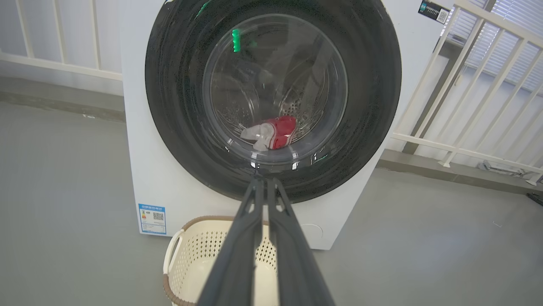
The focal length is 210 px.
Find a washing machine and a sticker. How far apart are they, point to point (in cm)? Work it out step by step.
Washing machine: at (236, 64), depth ~ 39.8 cm
Sticker: at (151, 213), depth ~ 51.1 cm
Gap across the image ~ 40.0 cm
Depth gap = 51.1 - 39.8 = 11.3 cm
Distance = sqrt(gap across the image**2 + depth gap**2) = sqrt(40.0**2 + 11.3**2) = 41.6 cm
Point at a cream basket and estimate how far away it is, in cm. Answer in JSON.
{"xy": [200, 236], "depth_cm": 51.8}
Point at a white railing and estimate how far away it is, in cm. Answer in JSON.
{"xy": [489, 17], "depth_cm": 84.9}
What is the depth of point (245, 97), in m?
0.449
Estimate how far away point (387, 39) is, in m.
0.326
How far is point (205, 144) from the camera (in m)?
0.417
